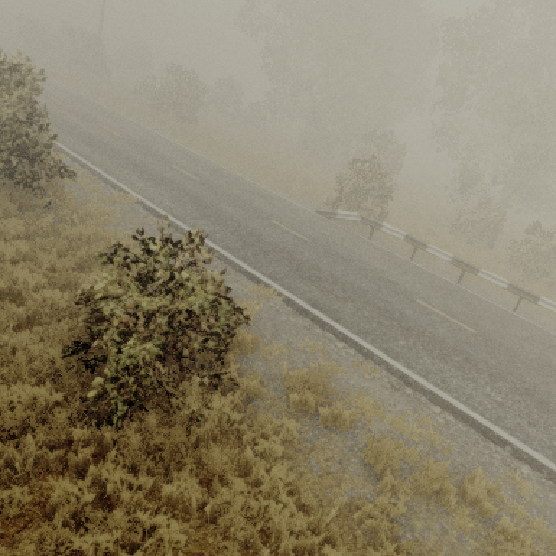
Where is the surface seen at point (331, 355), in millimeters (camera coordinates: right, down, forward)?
(1109, 1616, 9423)

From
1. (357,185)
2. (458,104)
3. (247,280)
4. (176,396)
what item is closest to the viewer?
(176,396)

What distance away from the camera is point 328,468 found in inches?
258

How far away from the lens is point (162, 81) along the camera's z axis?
3026 centimetres

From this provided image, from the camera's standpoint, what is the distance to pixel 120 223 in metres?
12.6

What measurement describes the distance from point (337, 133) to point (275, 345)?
99.0 feet

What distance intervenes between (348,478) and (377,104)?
33854mm

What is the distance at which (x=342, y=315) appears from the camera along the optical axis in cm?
1089

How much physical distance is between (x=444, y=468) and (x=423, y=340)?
4.69 meters

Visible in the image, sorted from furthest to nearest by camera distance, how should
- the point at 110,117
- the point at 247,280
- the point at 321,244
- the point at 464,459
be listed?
the point at 110,117 → the point at 321,244 → the point at 247,280 → the point at 464,459

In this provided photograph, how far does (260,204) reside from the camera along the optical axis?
58.0ft

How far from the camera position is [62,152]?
1736 centimetres

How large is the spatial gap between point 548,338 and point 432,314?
391cm

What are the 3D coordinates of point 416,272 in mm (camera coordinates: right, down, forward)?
(4689, -173, 15554)

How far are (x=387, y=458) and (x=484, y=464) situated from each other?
209 centimetres

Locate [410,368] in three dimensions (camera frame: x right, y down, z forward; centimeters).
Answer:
(277, 190, 949)

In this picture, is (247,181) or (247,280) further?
(247,181)

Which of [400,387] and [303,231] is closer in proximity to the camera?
[400,387]

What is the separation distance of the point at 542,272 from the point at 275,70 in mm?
24253

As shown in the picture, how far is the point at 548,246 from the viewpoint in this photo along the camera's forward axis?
18.3 meters

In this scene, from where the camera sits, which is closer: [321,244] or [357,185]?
[321,244]

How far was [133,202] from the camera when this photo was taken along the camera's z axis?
1431 cm

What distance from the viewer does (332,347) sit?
977 centimetres
